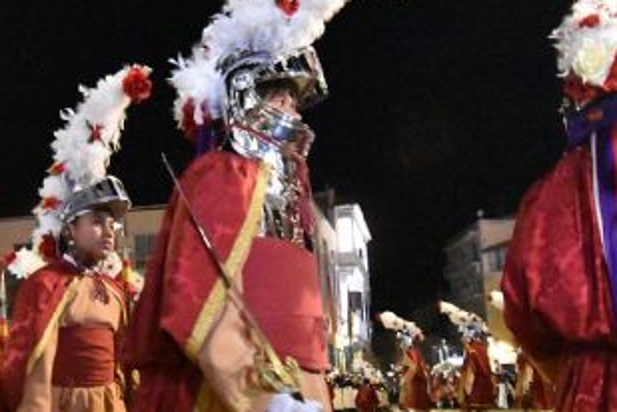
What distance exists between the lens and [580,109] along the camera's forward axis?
2842mm

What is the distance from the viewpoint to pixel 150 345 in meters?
2.12

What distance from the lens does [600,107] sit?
9.07 ft

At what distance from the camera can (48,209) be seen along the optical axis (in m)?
4.54

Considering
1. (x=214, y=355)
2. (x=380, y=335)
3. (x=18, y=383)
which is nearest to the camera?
(x=214, y=355)

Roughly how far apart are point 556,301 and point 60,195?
3007 millimetres

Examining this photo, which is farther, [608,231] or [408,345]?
[408,345]

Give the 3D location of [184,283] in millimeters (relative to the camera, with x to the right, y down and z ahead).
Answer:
(-375, 231, 2026)

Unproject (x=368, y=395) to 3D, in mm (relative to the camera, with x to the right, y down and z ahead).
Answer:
(1438, 4640, 16774)

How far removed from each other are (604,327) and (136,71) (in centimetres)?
283

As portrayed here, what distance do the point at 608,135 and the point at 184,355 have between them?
1.69 meters

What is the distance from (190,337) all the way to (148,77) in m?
2.50

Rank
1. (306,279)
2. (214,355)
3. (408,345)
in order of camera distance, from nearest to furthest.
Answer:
(214,355) → (306,279) → (408,345)

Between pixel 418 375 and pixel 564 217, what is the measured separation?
14.0 meters

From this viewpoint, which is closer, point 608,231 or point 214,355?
point 214,355

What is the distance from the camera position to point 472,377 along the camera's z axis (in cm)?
1545

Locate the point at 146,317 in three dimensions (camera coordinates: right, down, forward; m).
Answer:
(-0.53, 0.36, 2.15)

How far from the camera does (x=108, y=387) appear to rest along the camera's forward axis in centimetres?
331

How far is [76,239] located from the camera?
3520mm

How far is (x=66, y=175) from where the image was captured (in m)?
4.09

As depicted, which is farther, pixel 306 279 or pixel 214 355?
pixel 306 279

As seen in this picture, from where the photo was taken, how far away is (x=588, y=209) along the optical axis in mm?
2560

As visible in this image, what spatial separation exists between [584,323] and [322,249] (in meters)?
0.94
